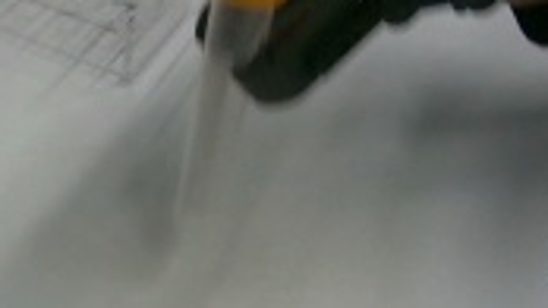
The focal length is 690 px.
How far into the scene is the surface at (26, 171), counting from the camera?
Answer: 11.4 inches
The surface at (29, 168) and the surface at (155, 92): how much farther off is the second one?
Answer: 2.1 inches
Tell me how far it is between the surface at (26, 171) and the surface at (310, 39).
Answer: 6.4 inches
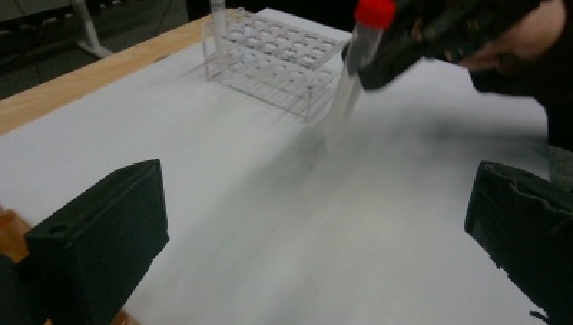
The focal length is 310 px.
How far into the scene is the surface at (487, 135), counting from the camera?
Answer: 14.9 inches
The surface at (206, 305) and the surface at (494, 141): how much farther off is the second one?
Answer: 6.2 inches
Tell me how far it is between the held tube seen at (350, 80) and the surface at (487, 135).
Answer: 10.4 inches
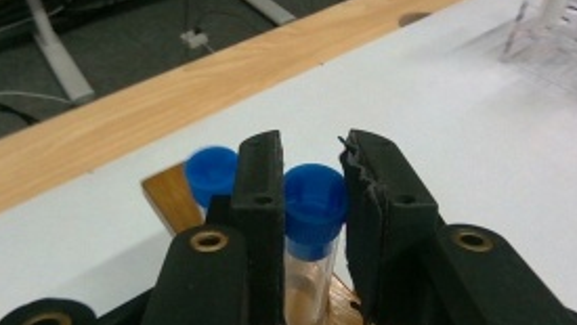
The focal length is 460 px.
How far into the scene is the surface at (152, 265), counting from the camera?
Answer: 9.7 inches
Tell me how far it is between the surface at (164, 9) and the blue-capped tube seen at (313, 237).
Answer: 70.7 inches
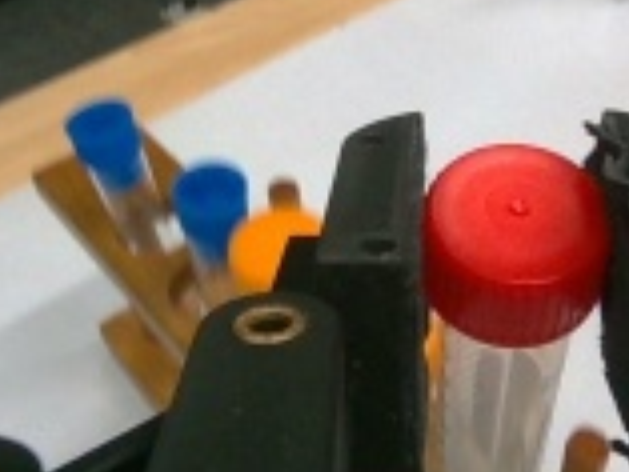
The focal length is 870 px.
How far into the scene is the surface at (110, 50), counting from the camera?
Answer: 64.1 inches
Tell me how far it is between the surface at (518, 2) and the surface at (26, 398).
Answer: 12.3 inches
